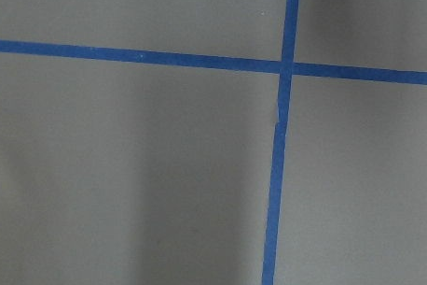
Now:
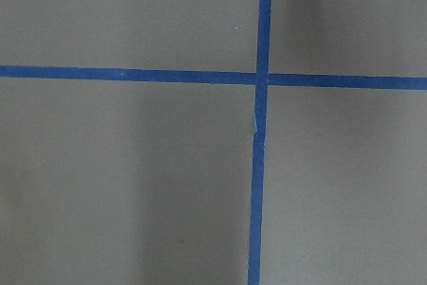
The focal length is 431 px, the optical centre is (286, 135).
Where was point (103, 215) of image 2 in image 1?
[117, 200]
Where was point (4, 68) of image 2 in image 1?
[18, 44]
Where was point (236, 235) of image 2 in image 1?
[252, 226]
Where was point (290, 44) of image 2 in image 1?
[317, 33]
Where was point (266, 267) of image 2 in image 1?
[281, 260]
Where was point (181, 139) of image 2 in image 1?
[200, 126]
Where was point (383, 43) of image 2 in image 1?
[414, 36]
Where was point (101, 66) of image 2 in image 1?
[120, 47]
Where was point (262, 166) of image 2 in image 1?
[282, 158]
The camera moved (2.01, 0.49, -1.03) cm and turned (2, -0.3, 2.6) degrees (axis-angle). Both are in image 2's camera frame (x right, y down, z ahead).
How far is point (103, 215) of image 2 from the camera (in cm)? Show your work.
Same point in image 1: (117, 200)
Lens distortion: small
With the camera's turn undone = (117, 200) rotated by (-2, 0.3, -2.6) degrees = (122, 223)
Shift in x = 122 - 103 = 19 px
Pixels from centre = 122 - 286 = -164 px
Depth = (focal length × move right - pixels from centre × move ahead) / shift = (431 × 2.01 - (-164) × (-1.03)) / 19 = (866.31 - 168.92) / 19 = 697.39 / 19 = 36.7 cm
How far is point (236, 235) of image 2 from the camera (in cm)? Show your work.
Same point in image 1: (252, 226)
Lens distortion: small
With the camera's turn undone = (252, 226) rotated by (-2, 0.3, -2.6) degrees = (259, 243)
Shift in x = 259 - 236 = 23 px
Pixels from centre = 259 - 286 = -27 px
Depth = (focal length × move right - pixels from centre × move ahead) / shift = (431 × 2.01 - (-27) × (-1.03)) / 23 = (866.31 - 27.81) / 23 = 838.5 / 23 = 36.5 cm
